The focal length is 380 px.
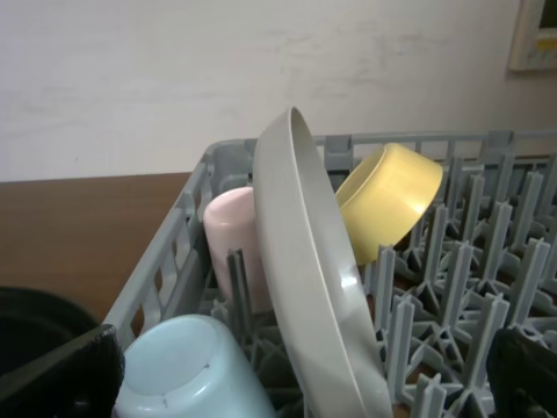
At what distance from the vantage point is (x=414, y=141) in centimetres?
42.7

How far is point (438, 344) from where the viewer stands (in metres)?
0.272

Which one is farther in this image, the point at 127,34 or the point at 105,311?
the point at 127,34

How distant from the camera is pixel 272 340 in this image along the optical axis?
29.3 cm

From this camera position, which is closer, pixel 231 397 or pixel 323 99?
pixel 231 397

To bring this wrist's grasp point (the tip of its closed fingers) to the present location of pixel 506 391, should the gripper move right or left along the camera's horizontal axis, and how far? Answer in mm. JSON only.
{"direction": "right", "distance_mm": 48}

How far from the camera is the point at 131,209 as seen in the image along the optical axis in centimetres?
53.3

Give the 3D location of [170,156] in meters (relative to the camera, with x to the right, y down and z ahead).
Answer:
(-0.174, -0.085, 0.618)

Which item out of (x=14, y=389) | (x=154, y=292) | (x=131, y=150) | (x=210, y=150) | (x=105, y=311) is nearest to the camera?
(x=14, y=389)

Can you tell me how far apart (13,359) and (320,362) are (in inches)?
11.95

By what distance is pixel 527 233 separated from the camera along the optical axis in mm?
389

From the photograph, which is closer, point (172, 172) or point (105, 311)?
point (105, 311)

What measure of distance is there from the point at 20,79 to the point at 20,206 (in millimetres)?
186

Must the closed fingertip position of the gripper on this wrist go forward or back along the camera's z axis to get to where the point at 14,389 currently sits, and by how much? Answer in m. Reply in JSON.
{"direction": "back", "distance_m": 0.030}

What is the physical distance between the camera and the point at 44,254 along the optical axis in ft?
1.483

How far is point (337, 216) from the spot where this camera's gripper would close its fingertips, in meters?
0.170

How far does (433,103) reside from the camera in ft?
1.839

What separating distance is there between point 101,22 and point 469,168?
0.518 metres

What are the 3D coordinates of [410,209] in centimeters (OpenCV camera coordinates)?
(10.4, 0.0, 29.1)

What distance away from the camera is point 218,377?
164mm

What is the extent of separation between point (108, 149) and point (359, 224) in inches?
18.58

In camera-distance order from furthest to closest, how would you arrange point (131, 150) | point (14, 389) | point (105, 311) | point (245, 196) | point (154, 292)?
1. point (131, 150)
2. point (105, 311)
3. point (245, 196)
4. point (154, 292)
5. point (14, 389)

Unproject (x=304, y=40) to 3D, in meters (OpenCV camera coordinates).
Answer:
(0.038, -0.238, 0.527)

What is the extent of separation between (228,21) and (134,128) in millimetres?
218

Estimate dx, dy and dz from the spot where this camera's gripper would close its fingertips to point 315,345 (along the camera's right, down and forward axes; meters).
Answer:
(0.007, 0.011, 0.030)

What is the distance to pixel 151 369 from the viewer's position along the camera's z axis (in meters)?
0.169

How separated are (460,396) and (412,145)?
291 millimetres
